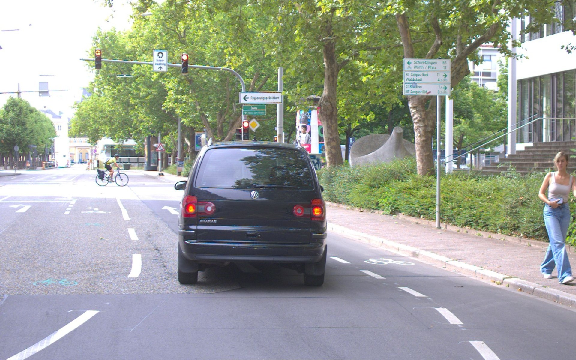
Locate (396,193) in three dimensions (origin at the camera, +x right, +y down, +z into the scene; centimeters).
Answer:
(273, 42, 2544)

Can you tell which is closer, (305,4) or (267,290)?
(267,290)

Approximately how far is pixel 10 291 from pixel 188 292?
200cm

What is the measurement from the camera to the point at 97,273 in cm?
1344

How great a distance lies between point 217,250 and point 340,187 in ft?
65.6

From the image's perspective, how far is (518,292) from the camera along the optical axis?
1272 centimetres

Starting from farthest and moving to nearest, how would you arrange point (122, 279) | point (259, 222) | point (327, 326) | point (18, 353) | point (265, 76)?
1. point (265, 76)
2. point (122, 279)
3. point (259, 222)
4. point (327, 326)
5. point (18, 353)

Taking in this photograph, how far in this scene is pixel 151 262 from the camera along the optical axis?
48.7 feet

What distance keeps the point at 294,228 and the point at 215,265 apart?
3.23ft

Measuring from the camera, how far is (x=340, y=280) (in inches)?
521

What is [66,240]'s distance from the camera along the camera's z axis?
718 inches

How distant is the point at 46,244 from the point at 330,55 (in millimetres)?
17033

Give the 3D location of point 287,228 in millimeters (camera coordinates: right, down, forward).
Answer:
(18, 578, 11402)

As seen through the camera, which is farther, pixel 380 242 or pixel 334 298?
pixel 380 242

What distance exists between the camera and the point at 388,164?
28607mm

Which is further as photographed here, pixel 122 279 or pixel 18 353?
pixel 122 279

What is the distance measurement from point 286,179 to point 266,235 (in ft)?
2.21

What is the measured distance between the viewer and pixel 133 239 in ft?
61.7

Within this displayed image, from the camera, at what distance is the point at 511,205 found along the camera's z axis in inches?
751

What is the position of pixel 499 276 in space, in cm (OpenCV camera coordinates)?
(286, 133, 1379)

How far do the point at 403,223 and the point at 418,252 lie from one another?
19.8ft

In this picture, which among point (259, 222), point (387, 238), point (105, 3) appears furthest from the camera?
point (105, 3)

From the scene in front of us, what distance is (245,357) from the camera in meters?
7.89
